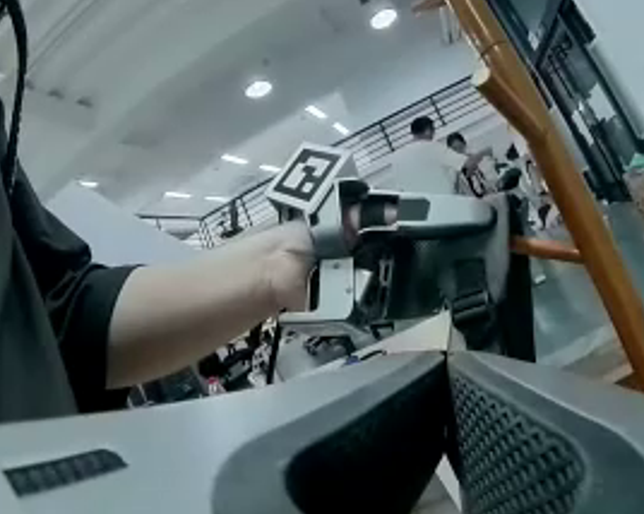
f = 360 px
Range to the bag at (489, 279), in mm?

Close to 254 mm.

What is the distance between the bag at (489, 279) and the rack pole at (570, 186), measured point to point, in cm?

The distance is about 10.5 cm.

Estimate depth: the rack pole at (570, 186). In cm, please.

Maybe 24.0 cm.

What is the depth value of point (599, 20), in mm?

It's 1965 mm away.

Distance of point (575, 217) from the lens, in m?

Around 0.243 m.

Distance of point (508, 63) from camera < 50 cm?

yes

